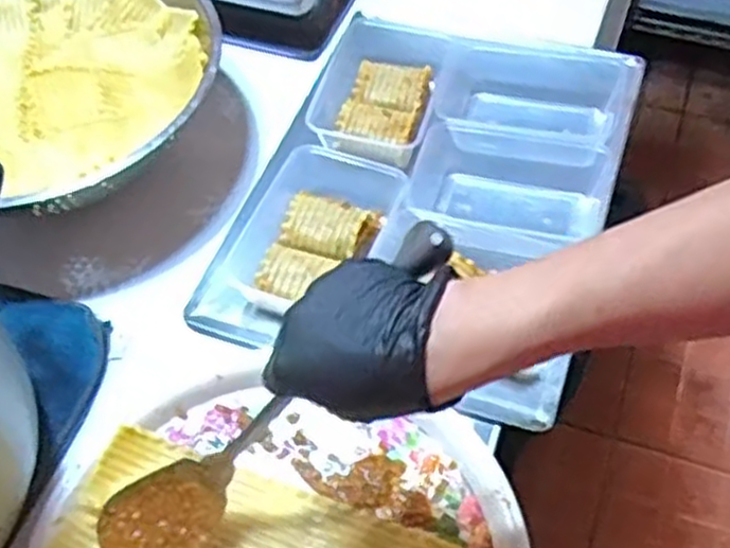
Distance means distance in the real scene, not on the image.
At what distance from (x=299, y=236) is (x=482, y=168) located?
204 millimetres

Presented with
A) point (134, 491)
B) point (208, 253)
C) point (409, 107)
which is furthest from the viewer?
point (409, 107)

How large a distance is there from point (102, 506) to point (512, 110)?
55.5 centimetres

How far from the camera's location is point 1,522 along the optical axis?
1.838 ft

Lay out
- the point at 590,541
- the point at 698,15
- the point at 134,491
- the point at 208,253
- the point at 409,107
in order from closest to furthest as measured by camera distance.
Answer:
the point at 134,491 → the point at 208,253 → the point at 409,107 → the point at 590,541 → the point at 698,15

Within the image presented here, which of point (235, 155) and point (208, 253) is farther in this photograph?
point (235, 155)

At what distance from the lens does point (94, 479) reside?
618 mm

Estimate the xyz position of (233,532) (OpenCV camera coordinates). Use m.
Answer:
(-0.098, 0.193, 0.602)

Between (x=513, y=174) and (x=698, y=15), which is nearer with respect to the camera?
(x=513, y=174)

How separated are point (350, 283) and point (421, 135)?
35.8cm

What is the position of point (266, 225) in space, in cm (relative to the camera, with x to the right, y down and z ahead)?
(-9.1, -4.5, 74.8)

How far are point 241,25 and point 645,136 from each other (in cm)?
143.5

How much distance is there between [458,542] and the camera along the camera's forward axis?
589mm

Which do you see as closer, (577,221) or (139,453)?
(139,453)

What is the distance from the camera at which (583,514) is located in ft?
4.668

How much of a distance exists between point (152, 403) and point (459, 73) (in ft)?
1.550

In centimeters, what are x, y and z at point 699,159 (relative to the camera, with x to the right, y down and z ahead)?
(86.0, -29.4, 208.9)

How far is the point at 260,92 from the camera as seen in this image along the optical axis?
2.897ft

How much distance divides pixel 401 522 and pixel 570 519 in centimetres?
91.9

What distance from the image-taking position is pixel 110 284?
74.1cm

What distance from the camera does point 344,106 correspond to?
827 mm

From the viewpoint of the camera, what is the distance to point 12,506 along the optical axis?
0.569 meters

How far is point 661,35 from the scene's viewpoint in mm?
1897
